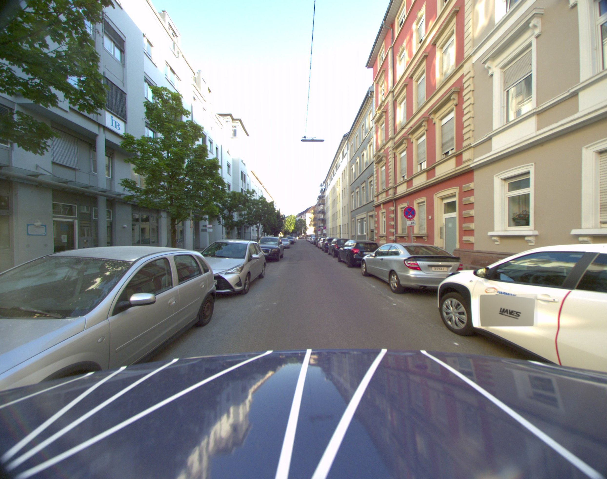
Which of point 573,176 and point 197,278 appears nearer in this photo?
point 197,278

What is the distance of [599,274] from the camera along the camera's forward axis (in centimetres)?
190

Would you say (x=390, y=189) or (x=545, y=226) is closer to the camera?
(x=545, y=226)

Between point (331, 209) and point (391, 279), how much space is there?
1763 inches

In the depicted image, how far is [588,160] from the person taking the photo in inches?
198

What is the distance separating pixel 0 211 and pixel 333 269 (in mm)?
12745

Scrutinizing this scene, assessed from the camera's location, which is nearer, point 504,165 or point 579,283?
point 579,283

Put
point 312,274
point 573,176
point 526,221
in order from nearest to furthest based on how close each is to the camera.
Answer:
1. point 573,176
2. point 526,221
3. point 312,274

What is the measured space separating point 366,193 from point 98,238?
21229 mm

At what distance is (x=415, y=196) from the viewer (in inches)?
510

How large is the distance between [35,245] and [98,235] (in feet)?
6.53

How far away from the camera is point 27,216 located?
8.30m

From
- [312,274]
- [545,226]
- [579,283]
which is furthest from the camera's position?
[312,274]

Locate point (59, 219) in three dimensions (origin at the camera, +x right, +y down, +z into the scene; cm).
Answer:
(-1009, -83, 954)

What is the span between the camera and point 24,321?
6.49 ft

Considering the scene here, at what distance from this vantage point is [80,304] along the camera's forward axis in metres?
2.23

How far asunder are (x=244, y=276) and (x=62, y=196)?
9.55 m

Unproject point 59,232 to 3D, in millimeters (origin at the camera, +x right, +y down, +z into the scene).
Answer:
(-12033, -370, 11362)

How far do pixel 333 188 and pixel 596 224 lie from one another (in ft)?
138

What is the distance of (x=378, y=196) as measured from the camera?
18.7 metres

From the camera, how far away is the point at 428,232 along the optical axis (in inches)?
461

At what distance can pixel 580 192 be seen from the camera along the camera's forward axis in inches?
205

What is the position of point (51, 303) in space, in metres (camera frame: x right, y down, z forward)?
(-2.40, 0.61, 2.20)
